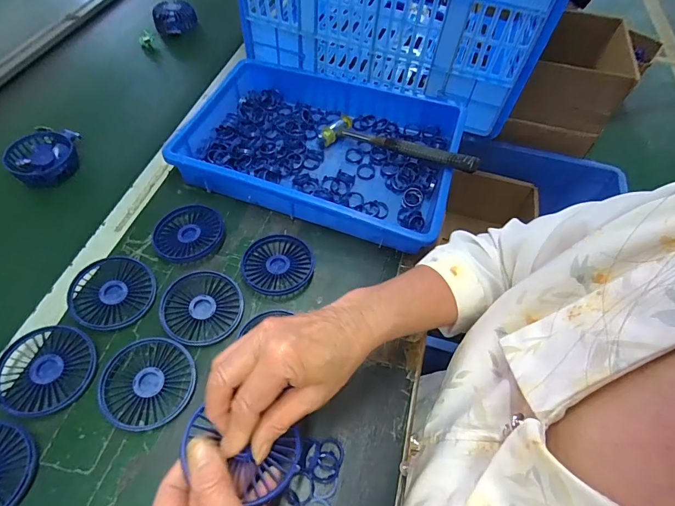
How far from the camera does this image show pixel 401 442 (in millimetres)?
382

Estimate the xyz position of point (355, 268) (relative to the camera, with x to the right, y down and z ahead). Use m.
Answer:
(0.022, 0.020, 0.488)

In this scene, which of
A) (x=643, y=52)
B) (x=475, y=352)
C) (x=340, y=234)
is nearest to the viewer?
(x=475, y=352)

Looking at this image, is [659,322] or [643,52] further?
[643,52]

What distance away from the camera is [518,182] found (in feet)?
2.926

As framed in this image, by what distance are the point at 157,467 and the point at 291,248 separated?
0.877 ft

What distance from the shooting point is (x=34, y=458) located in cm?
34.6

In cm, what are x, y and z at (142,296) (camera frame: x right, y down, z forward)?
(-22.5, 5.0, 43.8)

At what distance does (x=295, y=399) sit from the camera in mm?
282

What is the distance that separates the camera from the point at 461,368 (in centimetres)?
30.6

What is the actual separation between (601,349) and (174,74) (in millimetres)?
843

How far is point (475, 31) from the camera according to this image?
1.644ft

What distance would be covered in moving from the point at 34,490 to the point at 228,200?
361 millimetres

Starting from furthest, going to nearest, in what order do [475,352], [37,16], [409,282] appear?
[37,16], [409,282], [475,352]

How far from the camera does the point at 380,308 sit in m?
0.317

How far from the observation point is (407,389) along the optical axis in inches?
16.07

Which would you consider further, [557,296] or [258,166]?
[258,166]

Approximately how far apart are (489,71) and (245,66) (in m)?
0.367

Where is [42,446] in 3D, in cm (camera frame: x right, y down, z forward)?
(-27.6, 18.1, 35.6)

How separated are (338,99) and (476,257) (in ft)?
1.227

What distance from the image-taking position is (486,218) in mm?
1002

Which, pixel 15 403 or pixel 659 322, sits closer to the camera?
pixel 659 322

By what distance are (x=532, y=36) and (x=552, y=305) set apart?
0.396 meters
